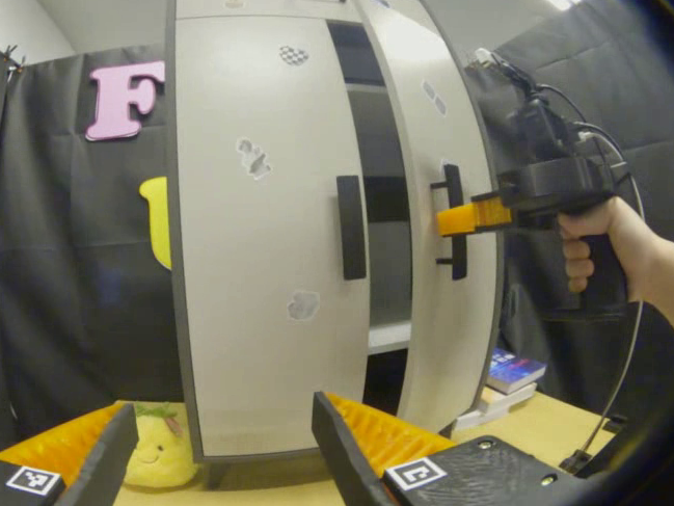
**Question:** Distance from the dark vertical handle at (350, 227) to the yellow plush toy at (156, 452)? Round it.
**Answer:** roughly 23 inches

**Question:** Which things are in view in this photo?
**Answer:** The photo shows a pale cabinet with dark handles, decorative letters on a dark curtain, a yellow plush toy, some books, and gripper devices, one of which is held by a person's hand.

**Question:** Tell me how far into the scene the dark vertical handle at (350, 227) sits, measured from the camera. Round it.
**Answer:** roughly 17 inches

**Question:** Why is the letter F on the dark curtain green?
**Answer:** The letter F is not green; it is pink.

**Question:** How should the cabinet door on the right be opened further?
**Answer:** Its dark handle should be gripped securely and drawn gently outward so that the door swings on its hinges.

